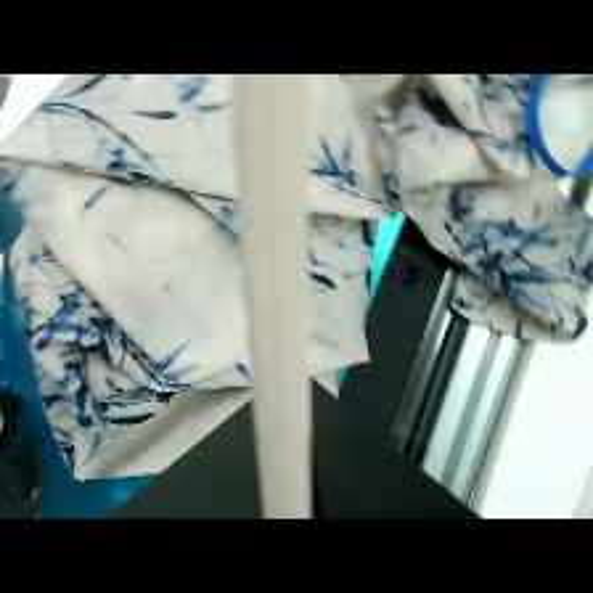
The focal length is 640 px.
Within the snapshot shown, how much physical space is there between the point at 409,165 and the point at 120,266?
17.7 cm

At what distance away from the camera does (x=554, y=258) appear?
38.6 centimetres

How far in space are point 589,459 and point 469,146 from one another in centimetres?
21.8

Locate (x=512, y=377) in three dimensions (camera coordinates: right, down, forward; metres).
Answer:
(0.153, 0.045, 0.410)

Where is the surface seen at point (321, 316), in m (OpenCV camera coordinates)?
(0.026, 0.005, 0.362)

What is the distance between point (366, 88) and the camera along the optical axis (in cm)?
37.3

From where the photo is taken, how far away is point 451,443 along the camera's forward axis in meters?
0.405

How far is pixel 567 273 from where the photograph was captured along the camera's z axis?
1.277ft

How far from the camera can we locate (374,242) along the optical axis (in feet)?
1.232

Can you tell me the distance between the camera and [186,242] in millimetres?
331

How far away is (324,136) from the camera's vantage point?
0.357 m

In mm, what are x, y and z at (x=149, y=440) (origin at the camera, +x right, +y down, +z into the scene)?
(-68, 72, 344)

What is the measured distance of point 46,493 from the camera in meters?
0.372

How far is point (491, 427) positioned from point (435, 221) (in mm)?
139

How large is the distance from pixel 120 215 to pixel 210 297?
0.207 ft

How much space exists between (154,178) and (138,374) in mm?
100

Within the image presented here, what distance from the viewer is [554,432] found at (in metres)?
0.413

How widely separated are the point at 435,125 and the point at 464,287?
3.96 inches
